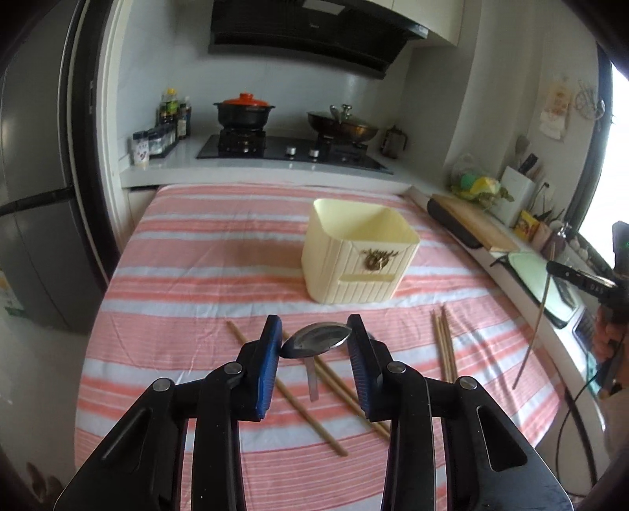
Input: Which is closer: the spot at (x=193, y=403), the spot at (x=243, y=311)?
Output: The spot at (x=193, y=403) is closest.
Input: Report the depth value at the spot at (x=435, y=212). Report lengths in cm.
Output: Somewhere near 73.3 cm.
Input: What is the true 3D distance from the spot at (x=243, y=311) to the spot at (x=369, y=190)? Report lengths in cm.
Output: Close to 64.9 cm.
